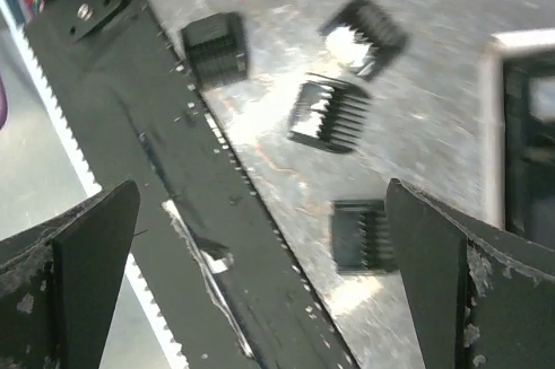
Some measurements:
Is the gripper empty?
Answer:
Yes, it's empty.
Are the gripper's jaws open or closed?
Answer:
Open.
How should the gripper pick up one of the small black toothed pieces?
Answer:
Grip it gently by its solid sides rather than by its thin teeth.
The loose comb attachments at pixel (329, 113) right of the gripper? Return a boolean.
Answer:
true
